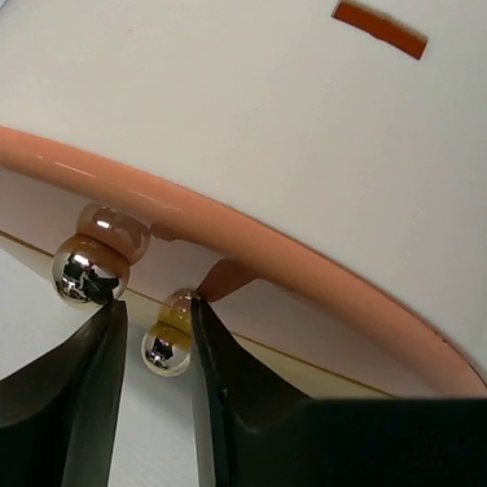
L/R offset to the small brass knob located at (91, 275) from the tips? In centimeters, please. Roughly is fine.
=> Left by 2 cm
